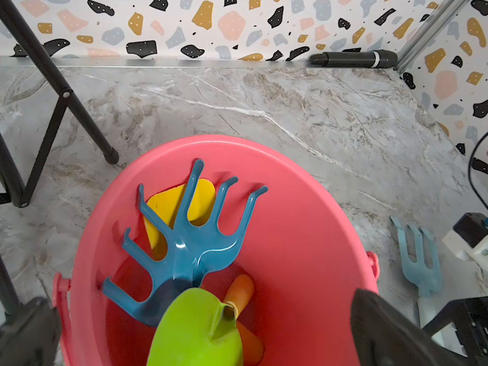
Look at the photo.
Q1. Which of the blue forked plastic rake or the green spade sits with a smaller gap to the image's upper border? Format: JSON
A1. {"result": "the blue forked plastic rake"}

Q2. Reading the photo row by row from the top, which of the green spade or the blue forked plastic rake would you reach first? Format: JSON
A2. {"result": "the blue forked plastic rake"}

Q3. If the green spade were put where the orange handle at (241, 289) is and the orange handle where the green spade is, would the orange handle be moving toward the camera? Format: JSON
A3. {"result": "yes"}

